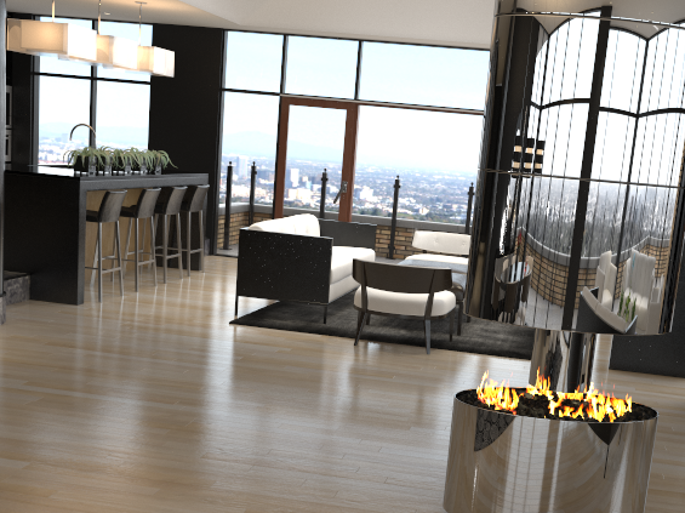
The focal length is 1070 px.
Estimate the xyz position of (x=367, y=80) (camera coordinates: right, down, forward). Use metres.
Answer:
(0.31, -2.08, 13.14)

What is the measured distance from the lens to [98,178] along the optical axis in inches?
370

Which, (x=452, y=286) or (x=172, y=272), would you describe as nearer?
(x=452, y=286)

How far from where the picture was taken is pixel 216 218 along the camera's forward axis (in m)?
13.7

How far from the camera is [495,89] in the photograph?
4.28m

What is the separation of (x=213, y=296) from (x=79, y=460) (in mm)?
5368

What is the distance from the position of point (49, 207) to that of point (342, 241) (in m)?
3.11

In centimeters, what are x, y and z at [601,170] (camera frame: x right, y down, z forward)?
(100, -33, 413)

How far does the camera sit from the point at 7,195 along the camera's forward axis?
9217mm

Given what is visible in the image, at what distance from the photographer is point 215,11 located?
1192 centimetres

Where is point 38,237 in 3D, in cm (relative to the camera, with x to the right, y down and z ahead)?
(-254, -15, 919)

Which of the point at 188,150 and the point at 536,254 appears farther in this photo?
the point at 188,150

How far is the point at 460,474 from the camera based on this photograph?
4.41 meters

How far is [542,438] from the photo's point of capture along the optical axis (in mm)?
4241

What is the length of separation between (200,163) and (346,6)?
2.67 metres

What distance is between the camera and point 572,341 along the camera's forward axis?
14.3 ft

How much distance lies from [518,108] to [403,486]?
183 cm

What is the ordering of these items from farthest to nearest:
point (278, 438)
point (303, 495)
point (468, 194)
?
1. point (468, 194)
2. point (278, 438)
3. point (303, 495)

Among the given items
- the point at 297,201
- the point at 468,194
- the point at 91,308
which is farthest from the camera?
the point at 468,194

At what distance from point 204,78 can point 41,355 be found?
6950 millimetres

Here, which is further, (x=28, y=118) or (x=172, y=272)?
(x=28, y=118)

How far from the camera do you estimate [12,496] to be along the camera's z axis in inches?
173

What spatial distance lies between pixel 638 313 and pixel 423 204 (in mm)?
10759
